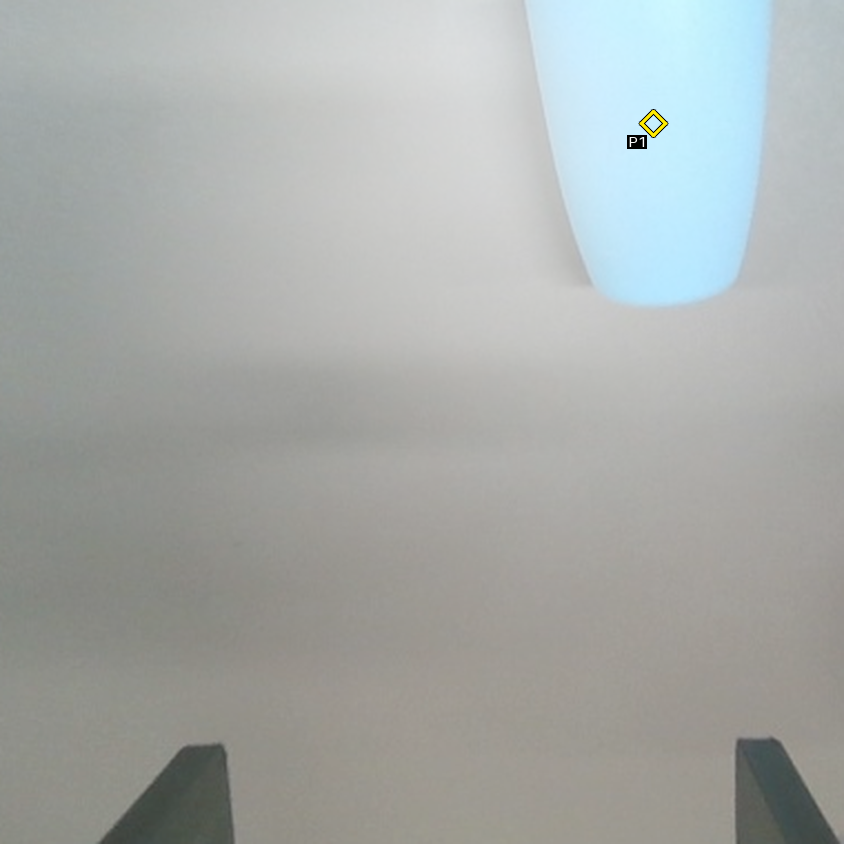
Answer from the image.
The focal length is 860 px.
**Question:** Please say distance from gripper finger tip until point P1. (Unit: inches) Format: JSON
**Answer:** {"estimate_in": 7.0}

